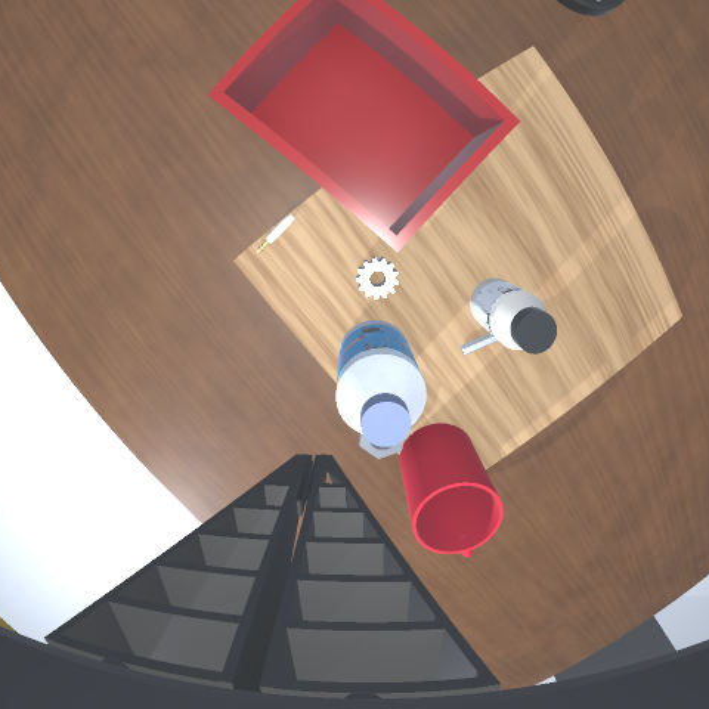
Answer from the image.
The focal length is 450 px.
* **fingertips → the plug:** 25.3 cm
* **sideways offset of the bottle at (x=513, y=316) from fingertips:** Right by 11.5 cm
* **lateral correction for the bottle at (x=378, y=383):** Right
* **the surface at (x=663, y=206) distance to camera:** 36.4 cm
* **sideways and up-down fingertip shift to the bin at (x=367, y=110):** Right by 1.5 cm, up by 16.8 cm
* **end effector tip to the gear distance:** 23.4 cm
* **the mug along-axis offset from the jaw tips:** 21.4 cm
* **fingertip distance (the surface at (x=375, y=486)):** 31.0 cm
